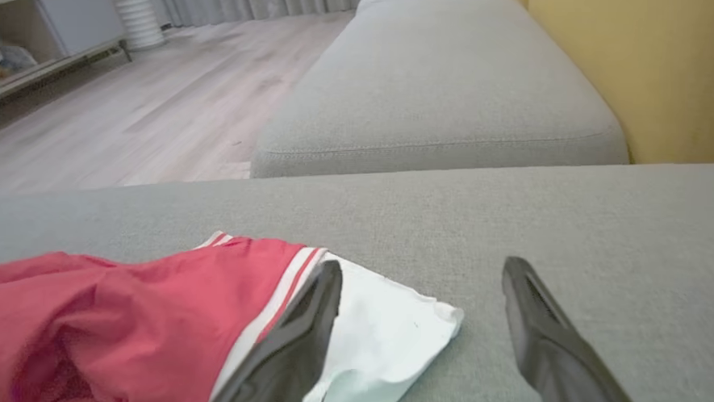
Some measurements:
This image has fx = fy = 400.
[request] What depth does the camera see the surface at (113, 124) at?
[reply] From the look of it, the surface at (113, 124) is 75.1 inches from the camera.
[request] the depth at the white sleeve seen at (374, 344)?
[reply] The white sleeve seen at (374, 344) appears at a camera distance of 8.6 inches.
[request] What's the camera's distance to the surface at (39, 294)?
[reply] From the viewpoint of this photo, the surface at (39, 294) is 8.6 inches away.
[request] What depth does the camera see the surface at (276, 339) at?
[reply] From the lens, the surface at (276, 339) is about 3.2 inches away.
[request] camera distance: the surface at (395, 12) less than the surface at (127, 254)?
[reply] No.
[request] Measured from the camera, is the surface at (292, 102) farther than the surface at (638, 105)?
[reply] Yes.
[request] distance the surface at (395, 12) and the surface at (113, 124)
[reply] A straight line from the surface at (395, 12) to the surface at (113, 124) would be 54.2 inches long.
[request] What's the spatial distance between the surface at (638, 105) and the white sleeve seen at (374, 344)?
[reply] A straight line from the surface at (638, 105) to the white sleeve seen at (374, 344) would be 21.3 inches long.
